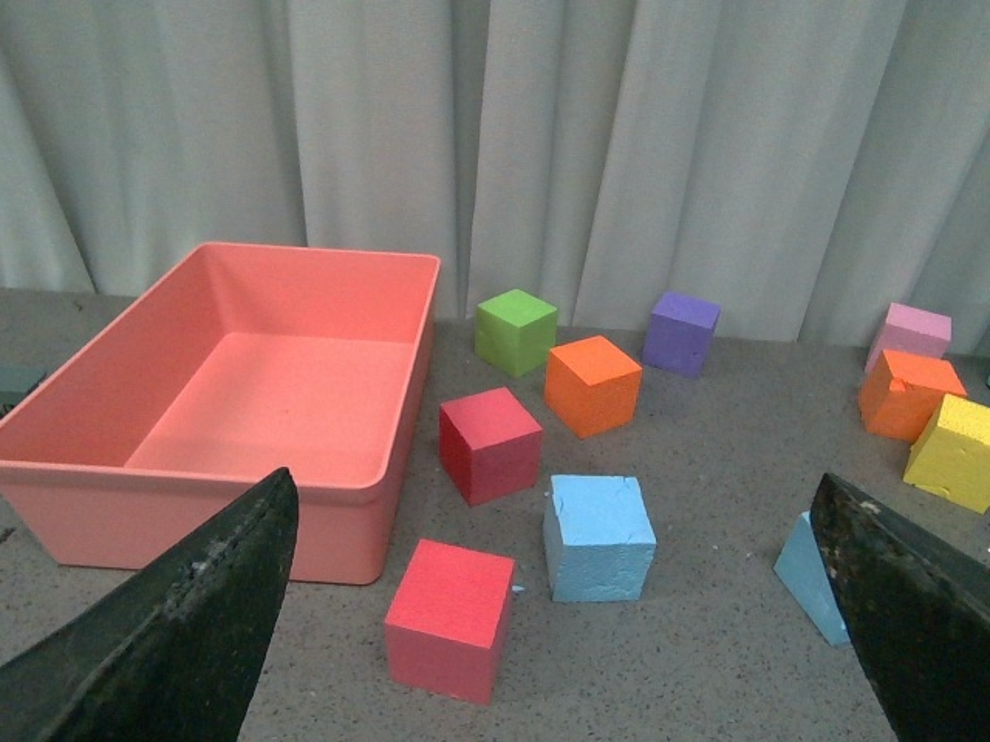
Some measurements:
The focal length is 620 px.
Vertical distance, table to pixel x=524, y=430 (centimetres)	6
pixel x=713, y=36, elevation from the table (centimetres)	31
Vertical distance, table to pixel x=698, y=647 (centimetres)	0
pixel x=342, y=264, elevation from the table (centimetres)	9
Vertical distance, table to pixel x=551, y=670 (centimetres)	0
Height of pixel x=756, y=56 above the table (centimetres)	30
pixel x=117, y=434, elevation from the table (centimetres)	3
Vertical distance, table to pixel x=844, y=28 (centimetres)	32
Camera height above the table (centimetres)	35
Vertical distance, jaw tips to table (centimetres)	28
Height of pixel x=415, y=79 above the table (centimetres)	26
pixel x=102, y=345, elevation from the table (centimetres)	10
